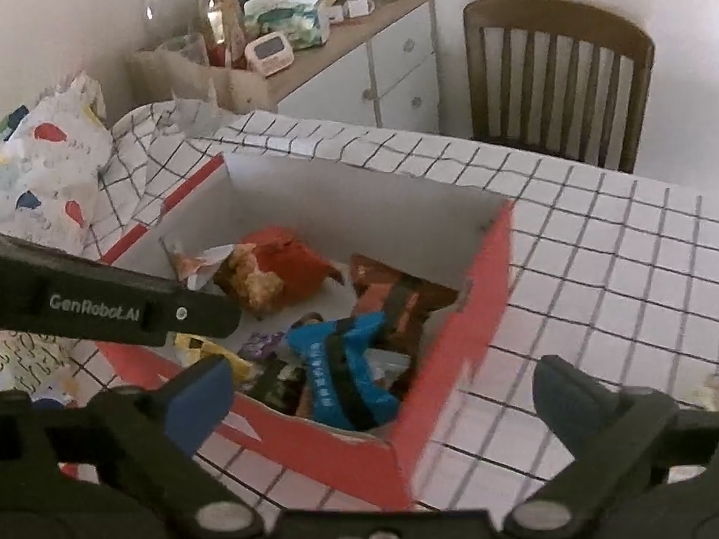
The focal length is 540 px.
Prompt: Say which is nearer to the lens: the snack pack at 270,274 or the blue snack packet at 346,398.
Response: the blue snack packet

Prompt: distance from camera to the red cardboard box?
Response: 408 mm

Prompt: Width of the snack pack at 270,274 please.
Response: 73 mm

